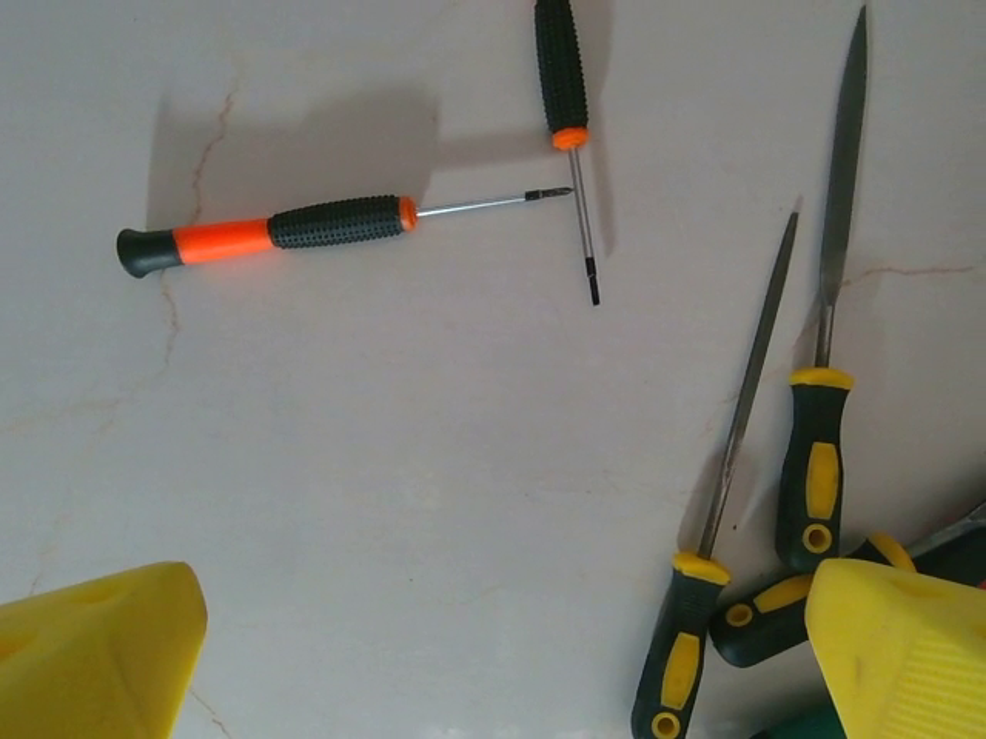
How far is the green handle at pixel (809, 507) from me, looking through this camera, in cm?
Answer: 17.5 centimeters
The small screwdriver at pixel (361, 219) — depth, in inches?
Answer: 7.4 inches
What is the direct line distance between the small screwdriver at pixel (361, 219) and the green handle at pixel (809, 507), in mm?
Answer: 159 millimeters
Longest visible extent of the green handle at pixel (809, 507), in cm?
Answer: 6.0 centimeters
